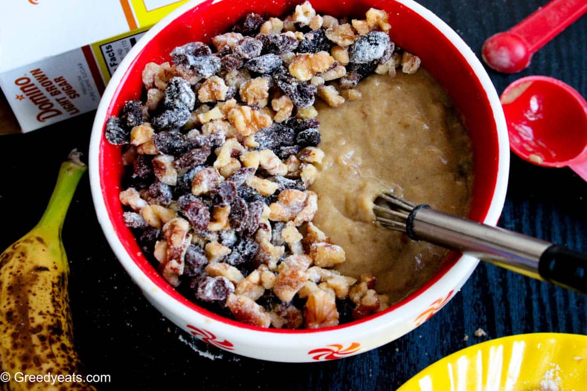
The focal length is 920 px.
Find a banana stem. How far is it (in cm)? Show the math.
Pixel: (62, 193)
Edge pixels: (48, 229), (79, 152)
Size in the image = √((79 - 48)² + (229 - 152)²) = 83 px
Real size ≈ 3.8 cm
Distance = focal length × real size / size in the image = 920 × 3.8 / 83 = 42.1 cm
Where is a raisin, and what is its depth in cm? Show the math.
Pixel: (295, 88)
Edge pixels: (274, 72), (313, 103)
Size in the image = √((313 - 274)² + (103 - 72)²) = 50 px
Real size ≈ 2.1 cm
Distance = focal length × real size / size in the image = 920 × 2.1 / 50 = 38.6 cm
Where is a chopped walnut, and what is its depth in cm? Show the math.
Pixel: (309, 64)
Edge pixels: (289, 71), (333, 58)
Size in the image = √((333 - 289)² + (71 - 58)²) = 46 px
Real size ≈ 1.9 cm
Distance = focal length × real size / size in the image = 920 × 1.9 / 46 = 38.0 cm
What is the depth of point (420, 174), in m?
0.374
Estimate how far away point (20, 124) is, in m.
0.443
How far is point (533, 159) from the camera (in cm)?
44.2
